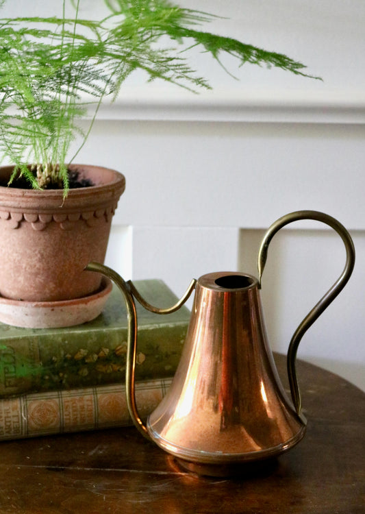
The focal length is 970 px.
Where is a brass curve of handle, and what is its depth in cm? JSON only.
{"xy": [323, 299], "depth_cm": 94.0}
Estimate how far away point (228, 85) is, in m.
1.363
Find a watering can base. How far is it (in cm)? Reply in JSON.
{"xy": [227, 460], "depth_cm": 89.4}
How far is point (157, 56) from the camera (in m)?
1.005
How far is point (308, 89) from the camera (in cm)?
135.9
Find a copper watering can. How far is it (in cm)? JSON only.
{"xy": [228, 369], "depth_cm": 90.9}
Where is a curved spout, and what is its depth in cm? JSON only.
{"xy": [130, 342], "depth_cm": 94.8}
